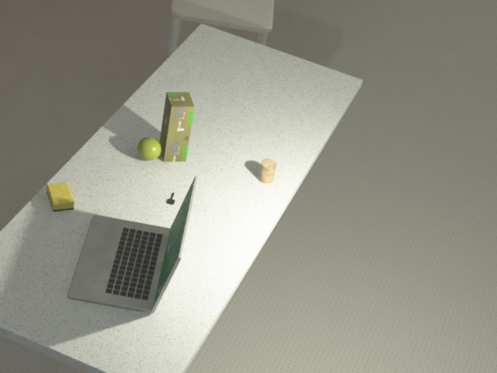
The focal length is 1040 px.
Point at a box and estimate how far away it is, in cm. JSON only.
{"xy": [176, 126], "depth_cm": 311.4}
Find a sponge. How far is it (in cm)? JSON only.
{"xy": [60, 196], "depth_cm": 294.0}
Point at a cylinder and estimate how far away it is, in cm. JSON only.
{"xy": [267, 171], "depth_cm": 315.9}
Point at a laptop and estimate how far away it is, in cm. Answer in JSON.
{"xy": [130, 260], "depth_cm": 280.9}
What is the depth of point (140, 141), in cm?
315.7
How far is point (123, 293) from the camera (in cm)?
271.0
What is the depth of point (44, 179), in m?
4.12
